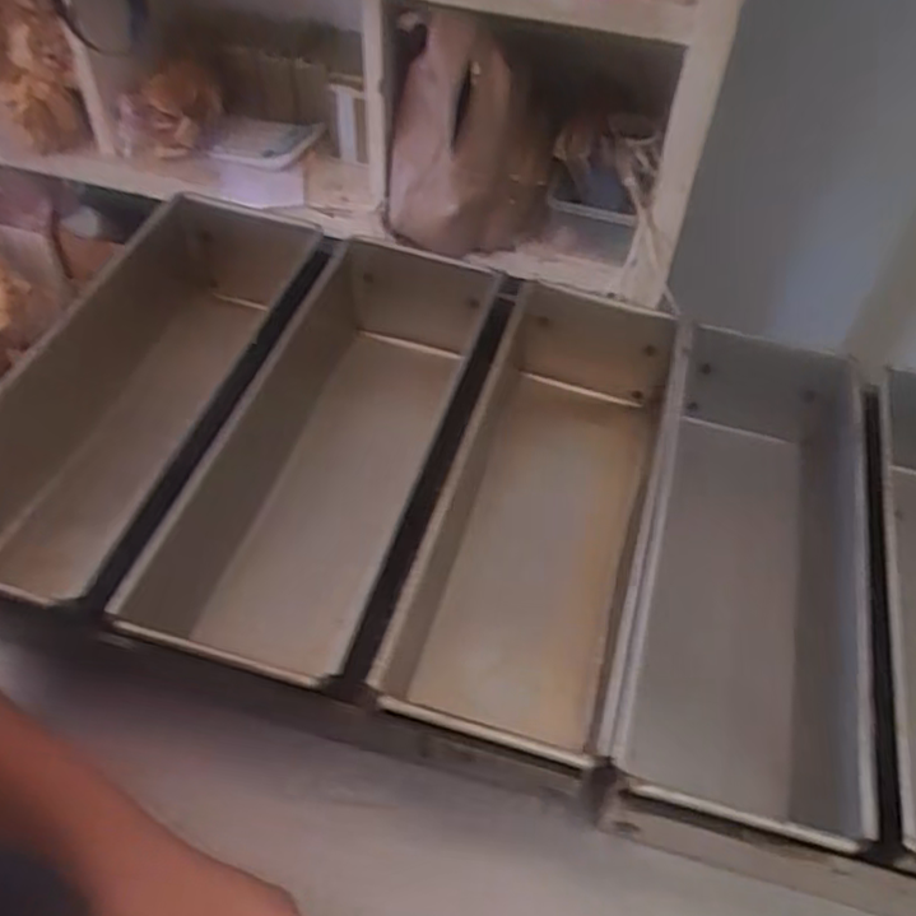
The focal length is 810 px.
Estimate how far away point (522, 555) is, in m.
0.468
